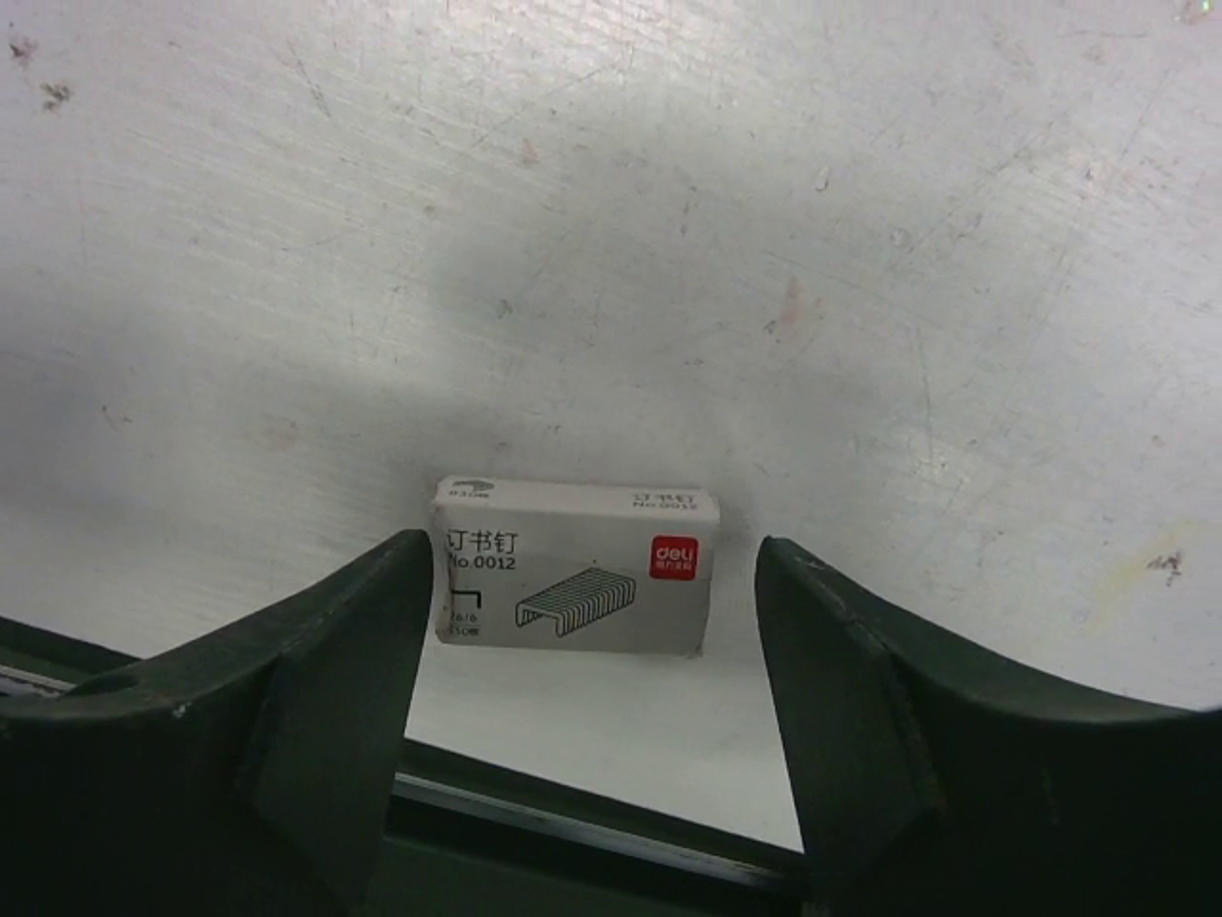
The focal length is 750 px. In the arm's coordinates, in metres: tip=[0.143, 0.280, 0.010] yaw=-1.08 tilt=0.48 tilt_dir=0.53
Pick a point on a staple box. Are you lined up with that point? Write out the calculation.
Staple box: pixel (554, 564)
Going straight down, the gripper lands at: (592, 550)
Gap right in the picture ≈ -0.006 m
Gap up in the picture ≈ 0.003 m
Picture right, in the arm's axes = (cos(yaw), sin(yaw)) = (cos(-1.08), sin(-1.08)) = (0.471, -0.882)
Picture up, in the arm's axes = (-sin(yaw), cos(yaw)) = (0.882, 0.471)
Move = gap right × picture right + gap up × picture up = -0.006 × (0.471, -0.882) + 0.003 × (0.882, 0.471) = (0.000, 0.007) m
New position = tip + move = (0.143, 0.280) + (0.000, 0.007) = (0.143, 0.287) m
Length of the move = √(0.000² + 0.007²) = 0.007 m
Lined up (within 0.02 m)? 0.007 < 0.02, so yes
